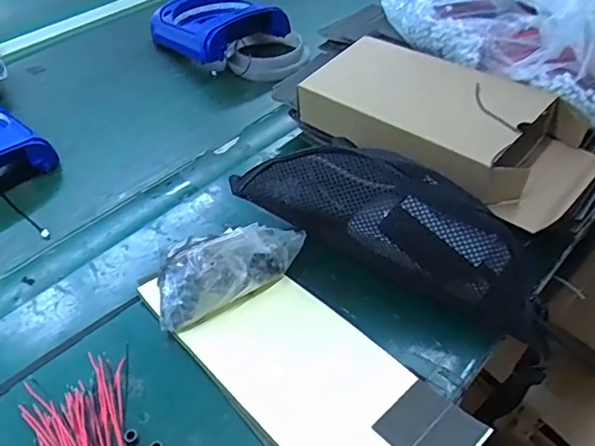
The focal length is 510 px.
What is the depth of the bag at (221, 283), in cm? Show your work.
Edge pixels: (160, 308), (304, 232)
Real size ≈ 15.7 cm
Size in the image = √((304 - 160)² + (308 - 232)²) = 163 px
Depth = focal length × real size / size in the image = 510 × 15.7 / 163 = 49.1 cm
